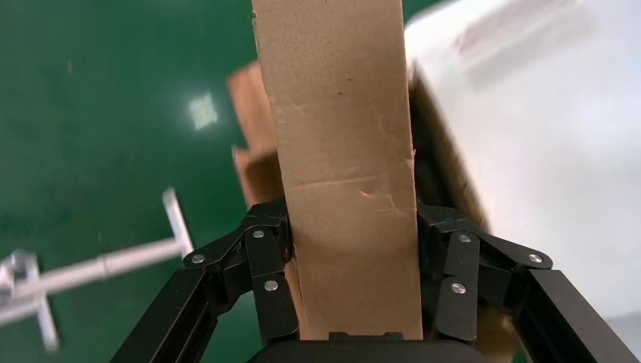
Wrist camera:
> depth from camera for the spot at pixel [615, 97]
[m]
0.483
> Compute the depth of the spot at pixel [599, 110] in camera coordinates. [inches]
19.3
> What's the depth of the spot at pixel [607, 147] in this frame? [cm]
49.7
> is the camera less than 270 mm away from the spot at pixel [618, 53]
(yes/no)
no
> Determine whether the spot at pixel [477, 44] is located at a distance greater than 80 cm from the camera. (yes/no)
no
